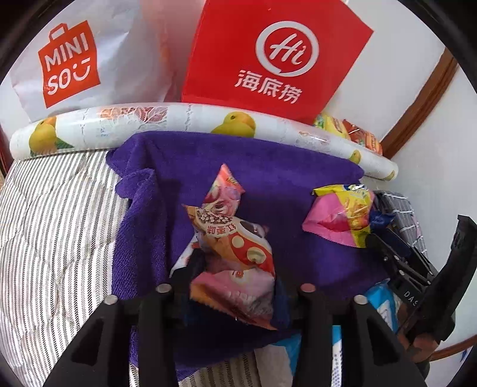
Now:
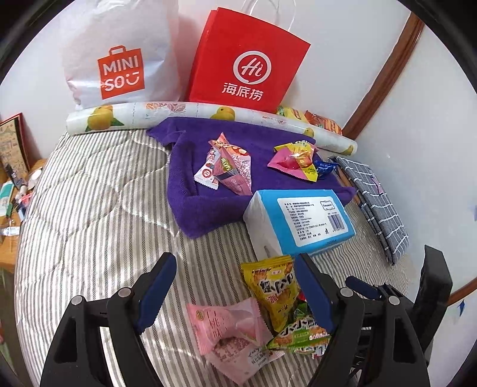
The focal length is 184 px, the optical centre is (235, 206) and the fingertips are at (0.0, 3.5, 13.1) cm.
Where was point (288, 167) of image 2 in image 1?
[333, 228]
